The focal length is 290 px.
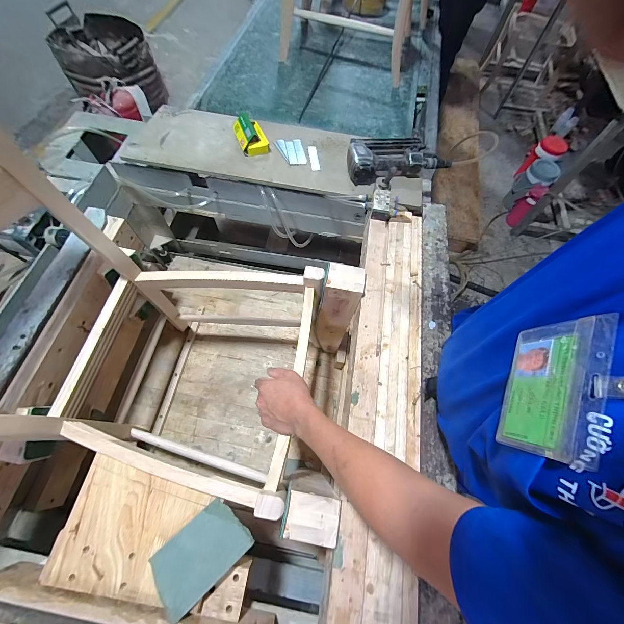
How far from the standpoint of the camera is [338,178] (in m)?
0.789

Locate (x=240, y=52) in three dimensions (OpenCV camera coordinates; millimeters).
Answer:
(-320, -1159, 1275)

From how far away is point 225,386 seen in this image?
0.951 m

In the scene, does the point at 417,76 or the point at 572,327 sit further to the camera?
the point at 417,76

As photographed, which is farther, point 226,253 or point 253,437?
point 226,253

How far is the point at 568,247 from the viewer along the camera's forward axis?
282 mm

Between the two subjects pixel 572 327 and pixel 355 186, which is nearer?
pixel 572 327

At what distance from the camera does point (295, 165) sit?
80.3 cm

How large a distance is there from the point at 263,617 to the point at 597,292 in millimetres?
632

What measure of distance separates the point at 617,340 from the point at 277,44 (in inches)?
67.26

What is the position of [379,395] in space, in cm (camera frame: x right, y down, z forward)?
(12.5, 15.5, 53.0)

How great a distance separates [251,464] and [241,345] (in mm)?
378

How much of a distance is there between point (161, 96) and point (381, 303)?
8.294 ft

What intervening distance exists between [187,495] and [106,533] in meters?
0.127

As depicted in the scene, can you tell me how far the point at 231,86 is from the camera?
1164 millimetres

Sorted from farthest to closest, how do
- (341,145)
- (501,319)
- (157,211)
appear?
(157,211), (341,145), (501,319)

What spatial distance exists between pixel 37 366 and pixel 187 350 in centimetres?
46.3

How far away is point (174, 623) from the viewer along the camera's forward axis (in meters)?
0.412

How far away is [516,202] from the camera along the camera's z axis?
1.692 meters

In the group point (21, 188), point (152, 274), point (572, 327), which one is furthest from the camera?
point (152, 274)

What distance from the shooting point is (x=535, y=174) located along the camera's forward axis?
1.635m

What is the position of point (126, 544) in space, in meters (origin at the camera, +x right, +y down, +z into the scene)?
(-0.292, 0.367, 0.450)

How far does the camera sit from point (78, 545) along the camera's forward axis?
447mm
